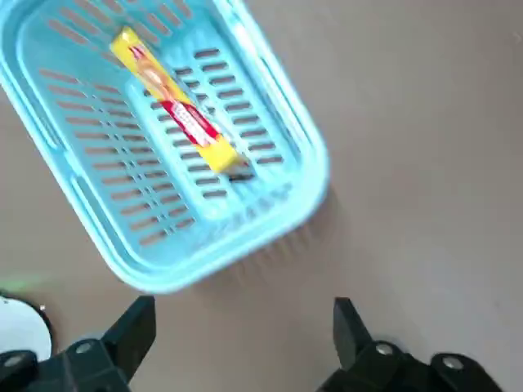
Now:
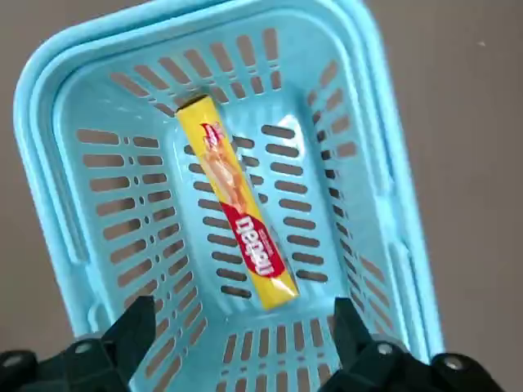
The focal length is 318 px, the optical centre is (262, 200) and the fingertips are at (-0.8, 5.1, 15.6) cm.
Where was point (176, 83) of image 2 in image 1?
[101, 24]
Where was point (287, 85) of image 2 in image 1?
[196, 10]
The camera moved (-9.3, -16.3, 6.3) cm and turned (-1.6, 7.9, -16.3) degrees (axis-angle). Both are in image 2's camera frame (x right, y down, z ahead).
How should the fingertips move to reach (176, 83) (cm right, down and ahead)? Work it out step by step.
In image 1: (101, 24)
Lens distortion: small
Corrected for the turn = (101, 24) rotated by (1.6, -7.9, 16.3) degrees = (103, -50)
Parallax in y = -50 - 83 = -133 px
Pixels from centre = -50 - 200 = -250 px
Depth = (focal length × move down - pixels from centre × move ahead) / parallax = (318 × (-16.3) - (-250) × 6.3) / (-133) = (-5183.4 - (-1575)) / (-133) = -3608.4 / (-133) = 27.1 cm
Right of the camera = (x - centre x) × depth / focal length = (176 - 262) × 27.1 / 318 = -7.3 cm
Down from the camera = (y - centre y) × depth / focal length = (83 - 200) × 27.1 / 318 = -10.0 cm
From the fingertips = (right, down, depth) - fingertips = (-7.3, -10.0, 27.1) - (-0.8, 5.1, 15.6) = (-6.5, -15.1, 11.5) cm
Is that point where the fingertips would close? no
